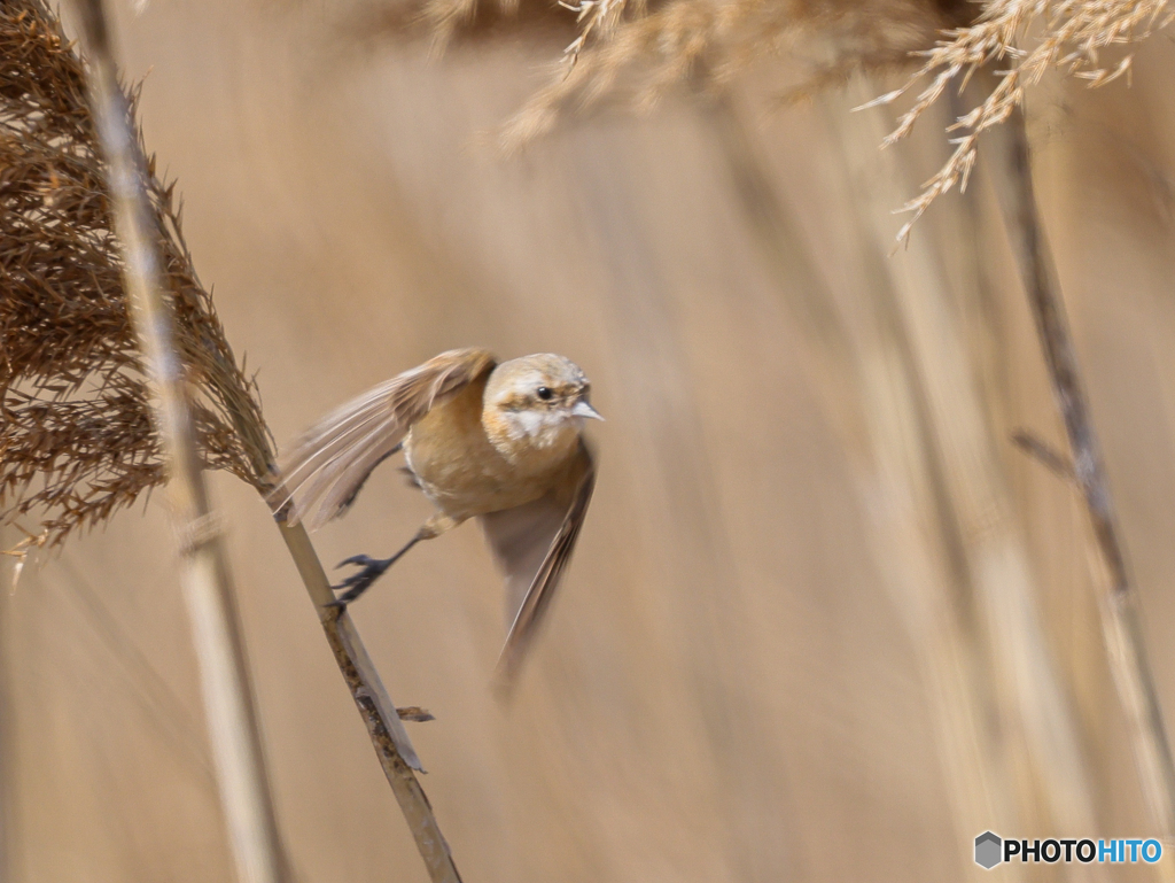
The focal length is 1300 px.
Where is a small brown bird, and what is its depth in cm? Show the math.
Position in the image: (461, 467)
Edges: (286, 452), (593, 483)
Apparent size = sqrt((593 - 286)**2 + (483 - 452)**2) = 309 px
Real size ~ 6.5 cm
Depth = focal length * real size / apparent size = 1300 * 6.5 / 309 = 27.3 cm
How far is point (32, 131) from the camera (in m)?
0.22
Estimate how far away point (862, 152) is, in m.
0.30
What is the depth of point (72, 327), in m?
0.22
